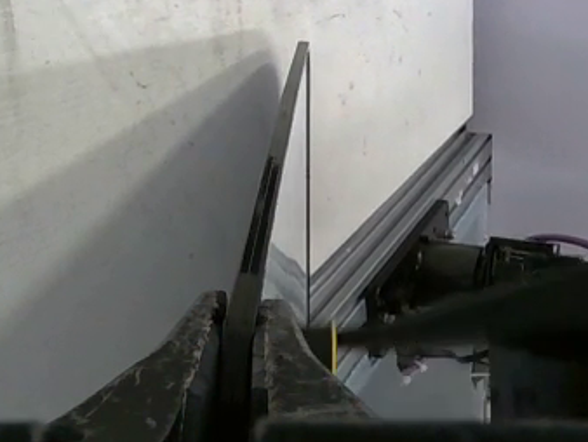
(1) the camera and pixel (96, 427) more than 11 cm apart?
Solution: No.
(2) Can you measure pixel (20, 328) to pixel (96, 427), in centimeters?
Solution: 18.1 cm.
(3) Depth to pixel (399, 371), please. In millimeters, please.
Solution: 636 mm.
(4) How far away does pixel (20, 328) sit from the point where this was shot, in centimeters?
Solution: 24.0 cm.
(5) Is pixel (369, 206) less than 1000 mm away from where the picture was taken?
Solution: Yes.
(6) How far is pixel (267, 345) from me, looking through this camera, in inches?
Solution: 4.4 in.
